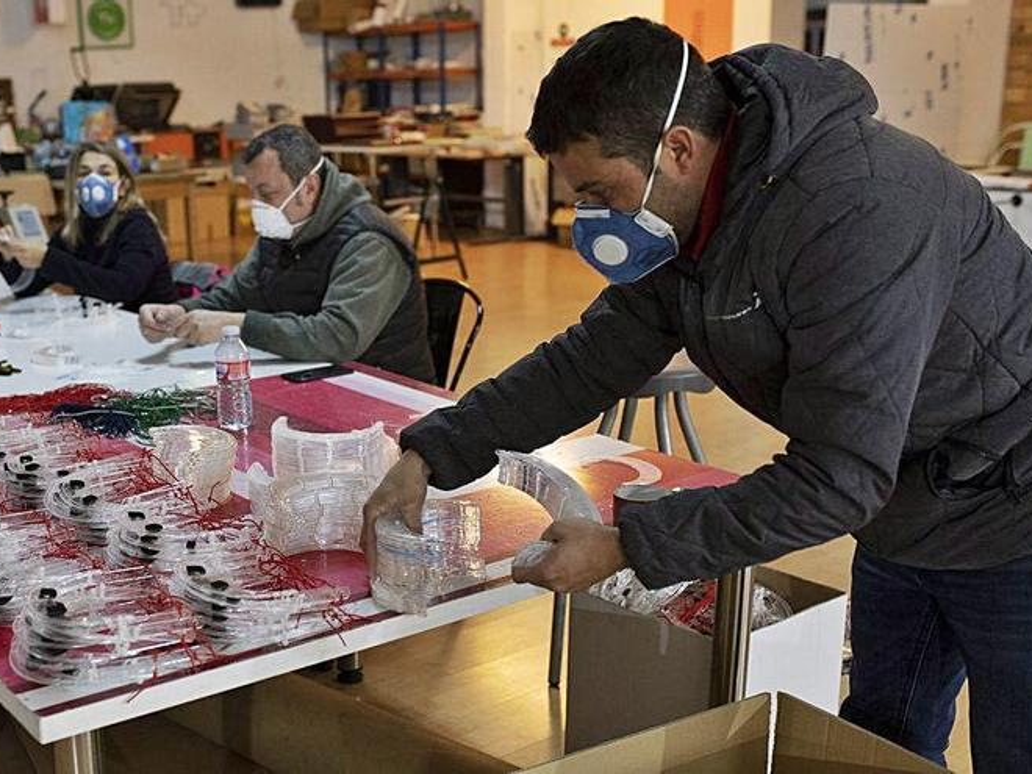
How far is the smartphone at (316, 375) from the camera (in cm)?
276.2
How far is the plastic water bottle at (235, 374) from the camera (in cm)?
246.9
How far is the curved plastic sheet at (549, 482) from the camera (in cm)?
194.4
